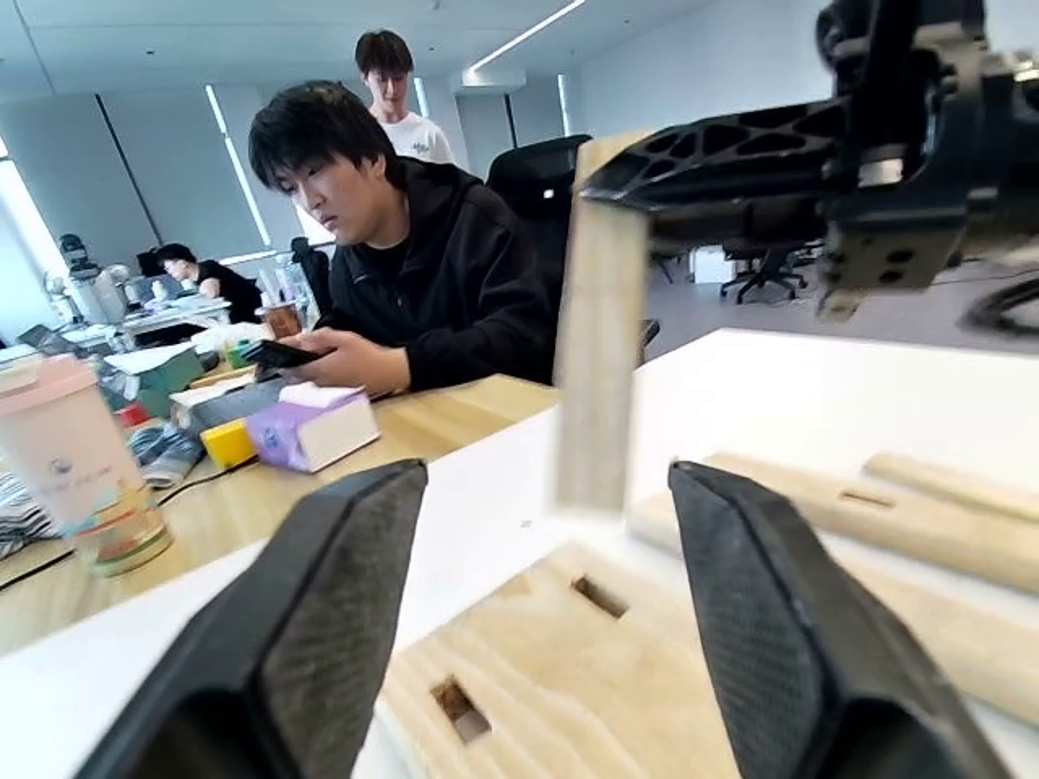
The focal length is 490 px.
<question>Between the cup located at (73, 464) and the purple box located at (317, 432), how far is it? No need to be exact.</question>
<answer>Looks like 20 centimeters.</answer>
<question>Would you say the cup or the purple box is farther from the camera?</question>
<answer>My answer is the purple box.</answer>
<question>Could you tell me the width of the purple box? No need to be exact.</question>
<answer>The purple box: about 14 centimeters.</answer>
